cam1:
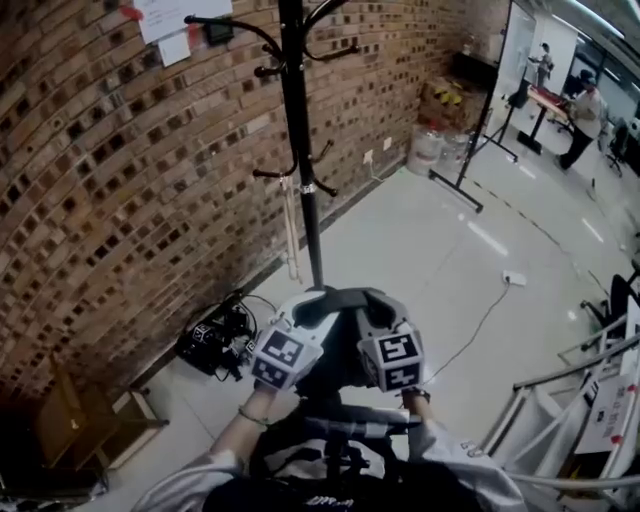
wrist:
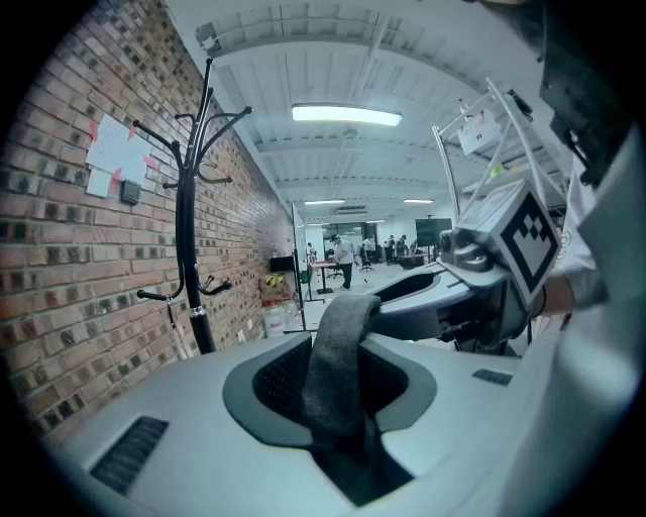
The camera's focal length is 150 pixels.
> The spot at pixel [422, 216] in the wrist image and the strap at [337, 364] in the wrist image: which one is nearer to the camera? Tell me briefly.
The strap at [337, 364] in the wrist image.
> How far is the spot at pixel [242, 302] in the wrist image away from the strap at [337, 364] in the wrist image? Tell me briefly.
My estimate is 1.52 m.
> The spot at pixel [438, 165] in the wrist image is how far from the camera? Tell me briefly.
2.64 m, roughly.
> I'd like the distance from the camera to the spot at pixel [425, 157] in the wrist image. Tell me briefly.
Roughly 2.23 m.
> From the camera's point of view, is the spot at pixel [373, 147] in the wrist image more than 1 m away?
Yes.
